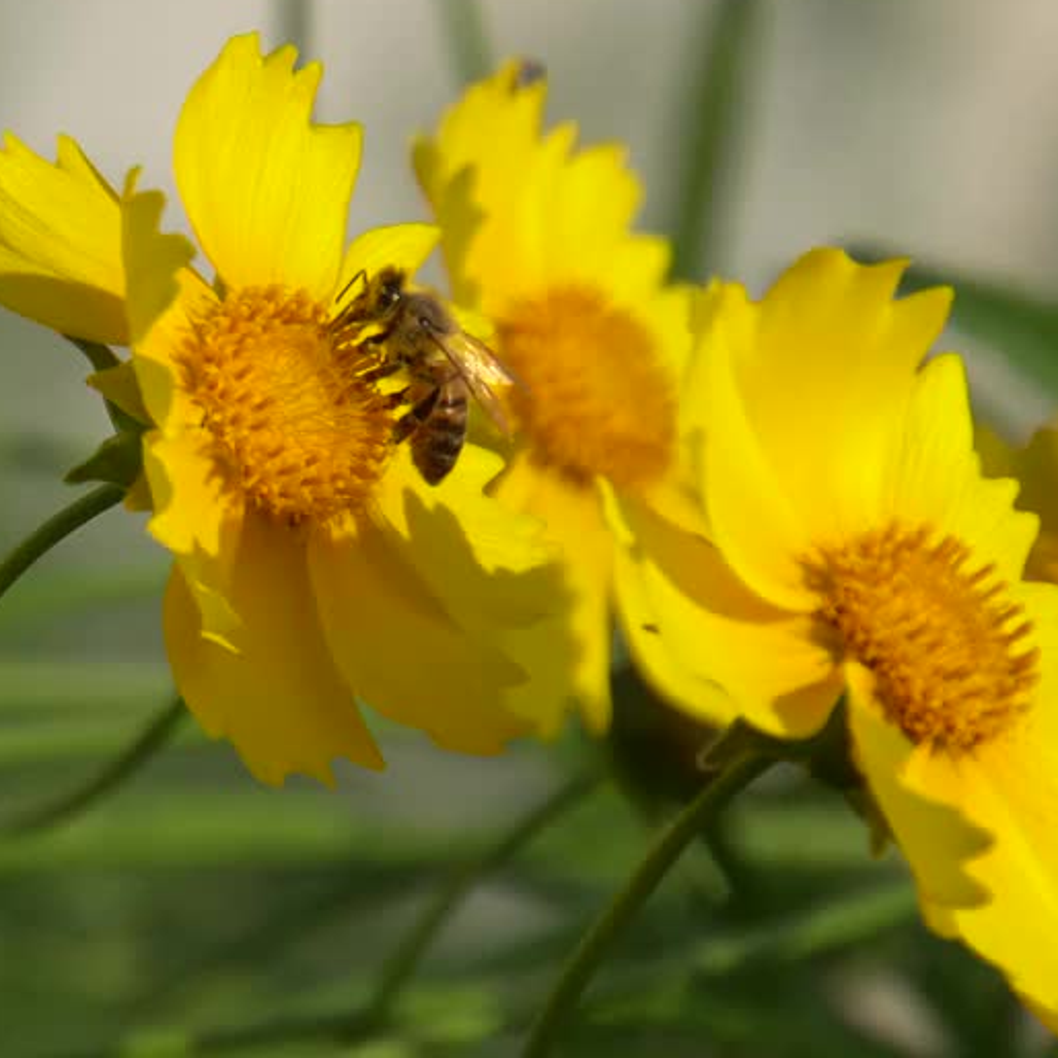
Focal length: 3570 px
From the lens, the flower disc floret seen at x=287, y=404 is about 0.184m away.
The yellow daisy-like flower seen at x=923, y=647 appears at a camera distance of 0.183m.
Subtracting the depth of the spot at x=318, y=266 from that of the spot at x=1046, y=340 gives 0.080m.
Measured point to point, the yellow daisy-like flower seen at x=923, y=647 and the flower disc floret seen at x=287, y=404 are 0.035m apart.
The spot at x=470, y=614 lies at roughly 0.179m from the camera.
